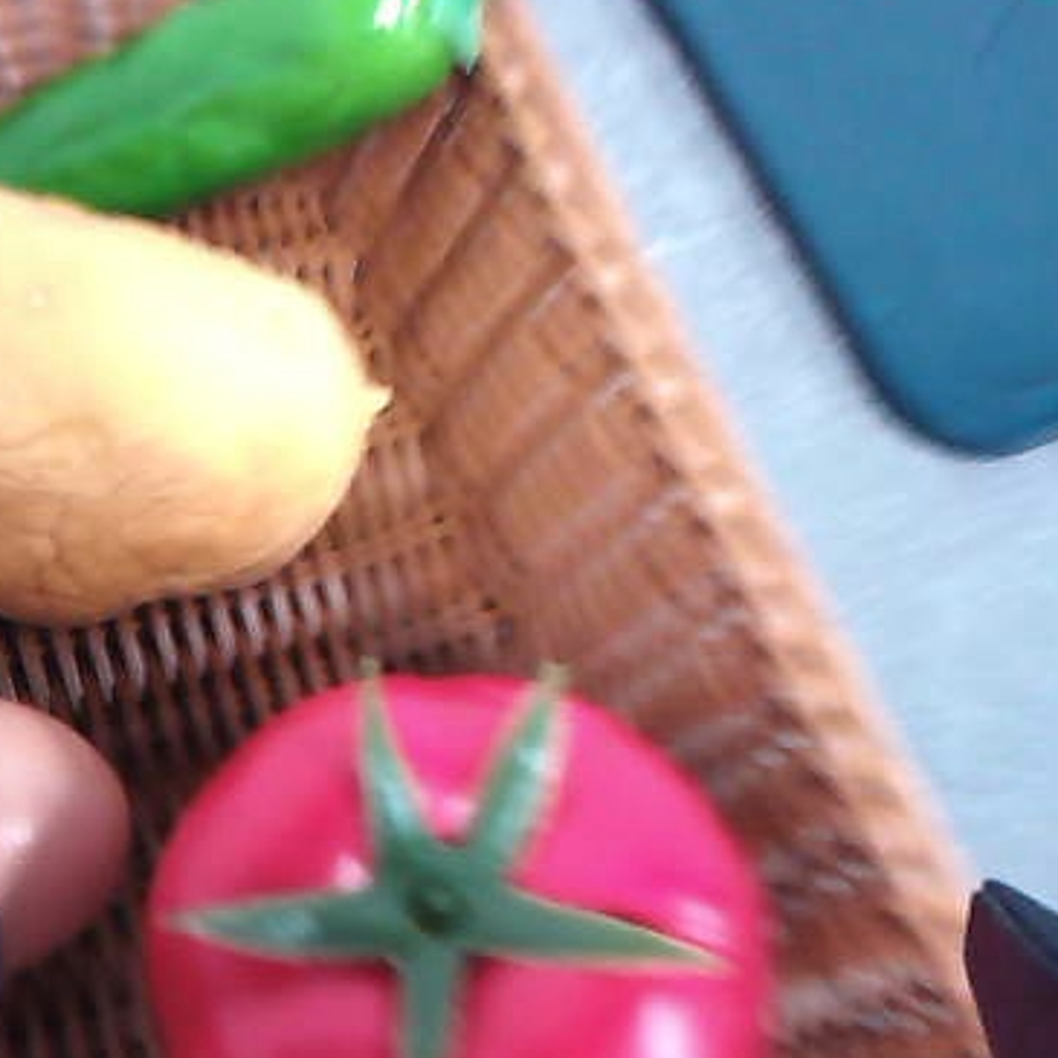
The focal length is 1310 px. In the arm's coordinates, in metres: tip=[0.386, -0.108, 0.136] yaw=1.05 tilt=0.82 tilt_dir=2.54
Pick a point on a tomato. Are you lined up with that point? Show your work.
Tomato: pixel (462, 972)
Spot straight below the gripper: (474, 990)
Offset right in the picture: about -0.001 m
Offset up in the picture: about 0.002 m
Picture right, in the arm's axes = (cos(yaw), sin(yaw)) = (cos(1.05), sin(1.05)) = (0.498, 0.867)
Picture up, in the arm's axes = (-sin(yaw), cos(yaw)) = (-0.867, 0.498)
Move = offset right * picture right + offset up * picture up = -0.001 * (0.498, 0.867) + 0.002 * (-0.867, 0.498) = (-0.002, 0.000) m
New position = tip + move = (0.386, -0.108) + (-0.002, 0.000) = (0.384, -0.108) m
Distance to move = sqrt((-0.002)^2 + 0.000^2) = 0.002 m
Lined up (within 0.02 m)? 0.002 < 0.02, so yes
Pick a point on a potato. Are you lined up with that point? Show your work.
Potato: pixel (36, 398)
Spot straight below the gripper: (474, 990)
Offset right in the picture: about -0.062 m
Offset up in the picture: about 0.081 m
Picture right, in the arm's axes = (cos(yaw), sin(yaw)) = (cos(1.05), sin(1.05)) = (0.498, 0.867)
Picture up, in the arm's axes = (-sin(yaw), cos(yaw)) = (-0.867, 0.498)
Move = offset right * picture right + offset up * picture up = -0.062 * (0.498, 0.867) + 0.081 * (-0.867, 0.498) = (-0.101, -0.013) m
New position = tip + move = (0.386, -0.108) + (-0.101, -0.013) = (0.285, -0.121) m
Distance to move = sqrt((-0.101)^2 + (-0.013)^2) = 0.102 m
Lined up (within 0.02 m)? 0.102 >= 0.02, so no
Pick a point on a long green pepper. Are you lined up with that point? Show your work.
Long green pepper: pixel (91, 120)
Spot straight below the gripper: (474, 990)
Offset right in the picture: about -0.064 m
Offset up in the picture: about 0.150 m
Picture right, in the arm's axes = (cos(yaw), sin(yaw)) = (cos(1.05), sin(1.05)) = (0.498, 0.867)
Picture up, in the arm's axes = (-sin(yaw), cos(yaw)) = (-0.867, 0.498)
Move = offset right * picture right + offset up * picture up = -0.064 * (0.498, 0.867) + 0.150 * (-0.867, 0.498) = (-0.162, 0.019) m
New position = tip + move = (0.386, -0.108) + (-0.162, 0.019) = (0.224, -0.089) m
Distance to move = sqrt((-0.162)^2 + 0.019^2) = 0.163 m
Lined up (within 0.02 m)? 0.163 >= 0.02, so no
